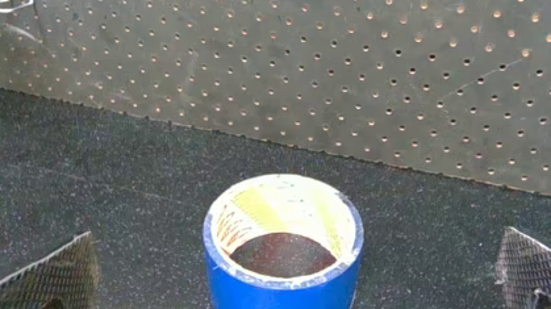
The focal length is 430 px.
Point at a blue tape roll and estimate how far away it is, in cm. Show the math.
Location: (270, 305)
Endpoints: (207, 255), (360, 255)
Size in pixels = 360 - 207 = 153 px
Real size ≈ 8.5 cm
Distance from the camera = focal length * real size / size in pixels = 430 * 8.5 / 153 = 23.9 cm
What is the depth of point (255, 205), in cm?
29.2
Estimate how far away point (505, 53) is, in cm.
31.4
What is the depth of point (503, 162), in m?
0.350
